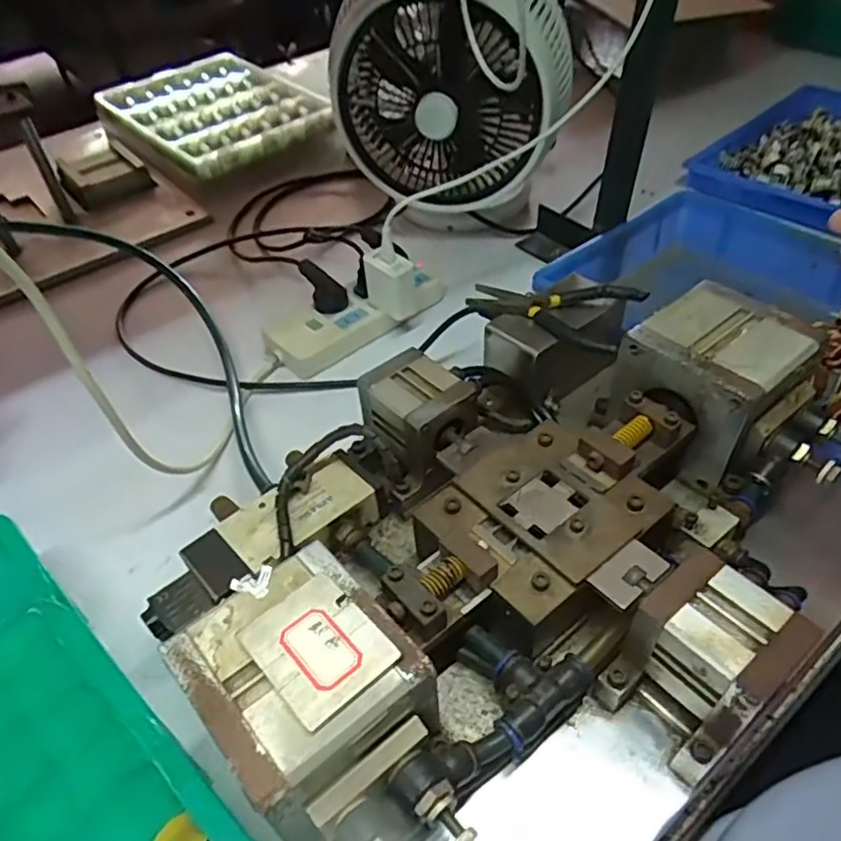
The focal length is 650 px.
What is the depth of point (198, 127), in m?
0.96
